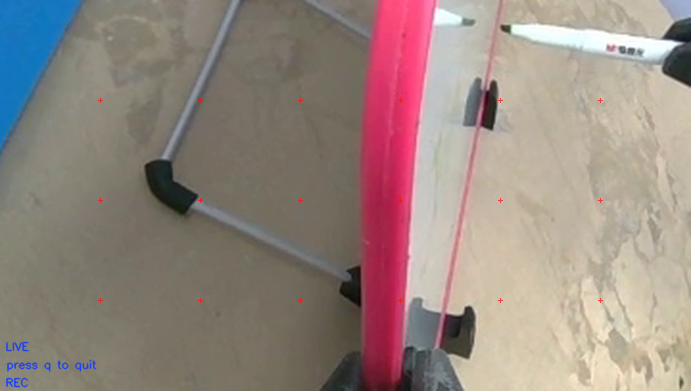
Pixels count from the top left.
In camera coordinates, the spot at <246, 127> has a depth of 40.0 centimeters.
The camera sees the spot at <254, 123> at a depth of 40.4 centimeters.
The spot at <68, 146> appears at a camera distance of 34.1 centimeters.
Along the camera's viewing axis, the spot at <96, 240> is 33.1 centimeters out.
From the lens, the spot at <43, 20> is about 33.9 centimeters away.
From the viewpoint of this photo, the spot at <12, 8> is 33.2 centimeters away.
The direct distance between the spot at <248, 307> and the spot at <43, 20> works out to 14.0 centimeters.
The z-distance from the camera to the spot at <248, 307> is 36.0 centimeters.
